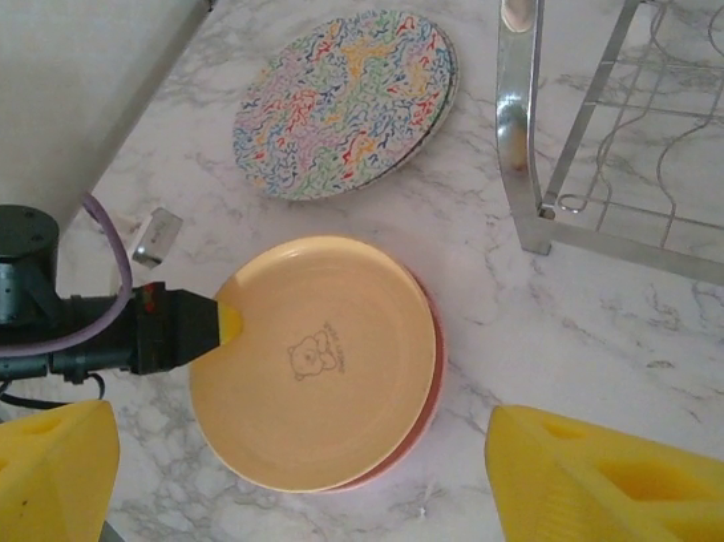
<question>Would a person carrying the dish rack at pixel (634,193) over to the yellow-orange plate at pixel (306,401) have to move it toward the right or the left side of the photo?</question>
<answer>Left.</answer>
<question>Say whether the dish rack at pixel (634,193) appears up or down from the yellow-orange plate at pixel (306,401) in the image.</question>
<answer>Up.</answer>
